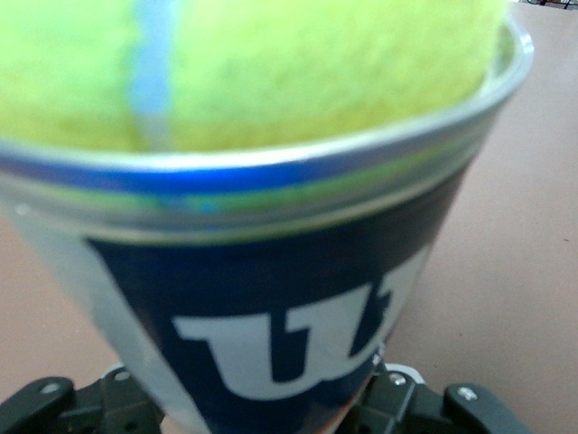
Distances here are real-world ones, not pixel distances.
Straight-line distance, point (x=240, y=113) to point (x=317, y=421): 0.066 metres.
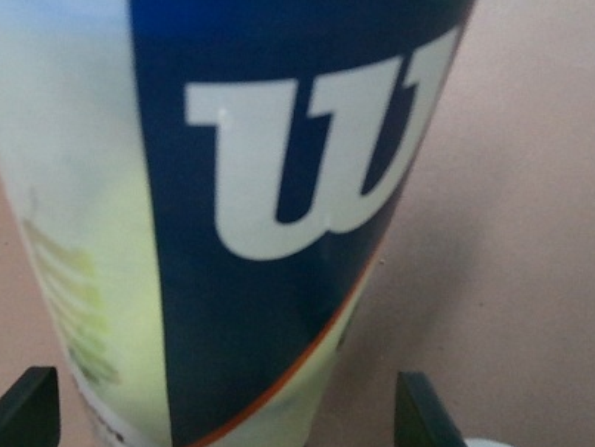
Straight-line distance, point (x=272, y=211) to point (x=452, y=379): 0.184 metres.
